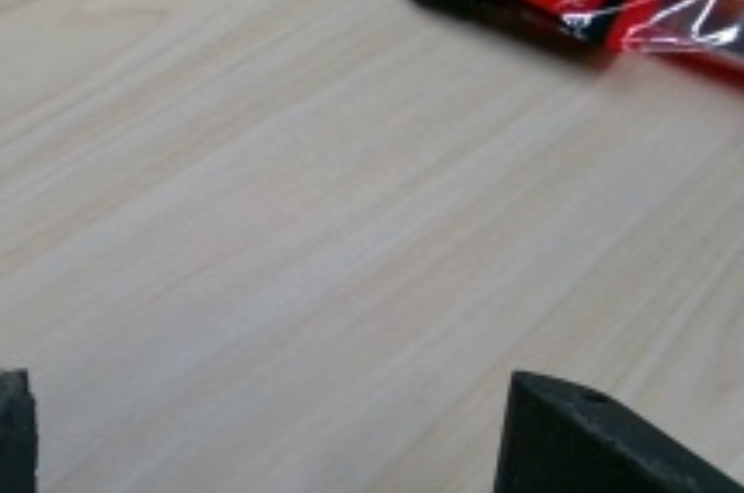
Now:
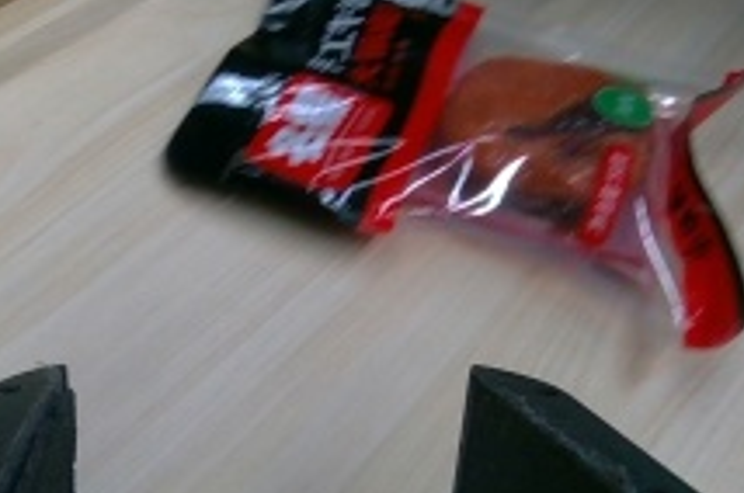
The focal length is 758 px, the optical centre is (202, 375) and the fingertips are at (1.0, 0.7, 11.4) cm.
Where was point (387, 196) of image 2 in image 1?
[632, 23]
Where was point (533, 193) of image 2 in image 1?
out of view
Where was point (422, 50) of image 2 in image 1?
out of view
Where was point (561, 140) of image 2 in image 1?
out of view
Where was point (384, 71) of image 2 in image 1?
out of view
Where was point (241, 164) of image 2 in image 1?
out of view
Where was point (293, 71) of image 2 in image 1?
out of view
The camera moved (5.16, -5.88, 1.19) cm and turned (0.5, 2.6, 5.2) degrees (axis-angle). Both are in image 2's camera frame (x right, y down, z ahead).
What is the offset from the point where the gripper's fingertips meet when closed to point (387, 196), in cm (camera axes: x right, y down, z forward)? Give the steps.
In image 1: (632, 23)
Lens distortion: small
With the camera's turn undone = (632, 23) rotated by (-0.5, -2.6, -5.2) degrees = (554, 4)
Parallax in y = 4 - 196 = -192 px
Pixels from centre = 4 - 375 = -371 px
Depth = (focal length * move down - pixels from centre * move ahead) / parallax = (758 * (-5.88) - (-371) * 1.19) / (-192) = (-4457.04 - (-441.49)) / (-192) = -4015.55 / (-192) = 20.9 cm
Right of the camera = (x - centre x) * depth / focal length = (387 - 202) * 20.9 / 758 = 5.1 cm
Down from the camera = (y - centre y) * depth / focal length = (196 - 375) * 20.9 / 758 = -4.9 cm
From the fingertips = (right, down, depth) - fingertips = (5.1, -4.9, 20.9) - (1.0, 0.7, 11.4) = (4.1, -5.6, 9.5) cm
Would the fingertips close on that exact spot? no
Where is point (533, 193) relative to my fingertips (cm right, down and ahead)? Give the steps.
In image 1: out of view, so can't triangulate
Estimated depth: about 20.2 cm
Right of the camera = (x - centre x) * depth / focal length = (533 - 202) * 20.2 / 758 = 8.8 cm
Down from the camera = (y - centre y) * depth / focal length = (193 - 375) * 20.2 / 758 = -4.9 cm
From the fingertips = (right, down, depth) - fingertips = (8.8, -4.9, 20.2) - (1.0, 0.7, 11.4) = (7.8, -5.6, 8.8) cm
Would the fingertips close on that exact spot? no
